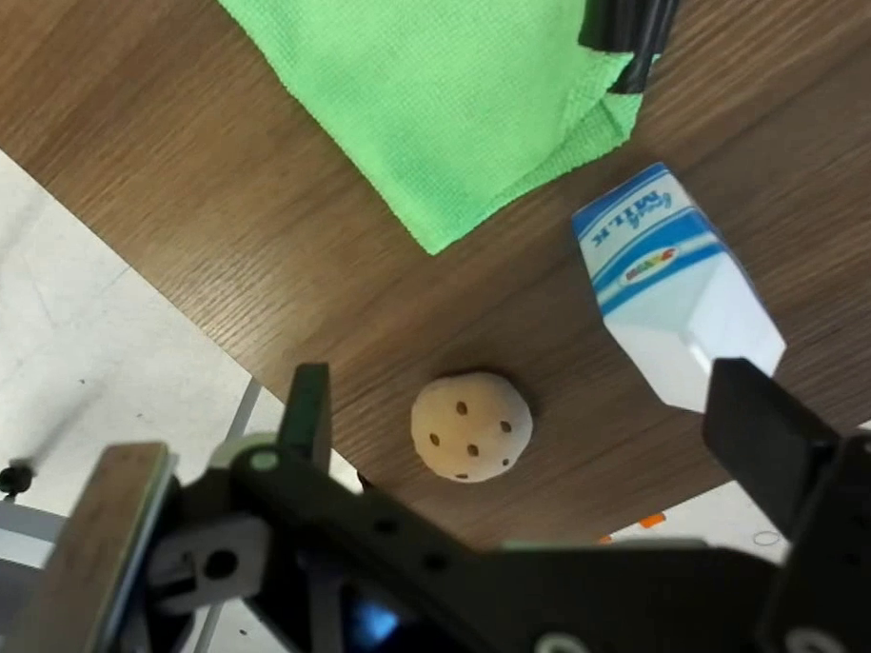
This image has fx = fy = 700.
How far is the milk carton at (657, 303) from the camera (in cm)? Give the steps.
True size ≈ 3.9 cm
Edges: (610, 333), (734, 256)
Size in the image = sqrt((734 - 610)^2 + (333 - 256)^2) = 146 px
Distance = focal length * true size / size in the image = 700 * 3.9 / 146 = 18.7 cm
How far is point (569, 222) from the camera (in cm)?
27.5
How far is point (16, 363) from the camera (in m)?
1.25
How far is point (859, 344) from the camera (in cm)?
28.7
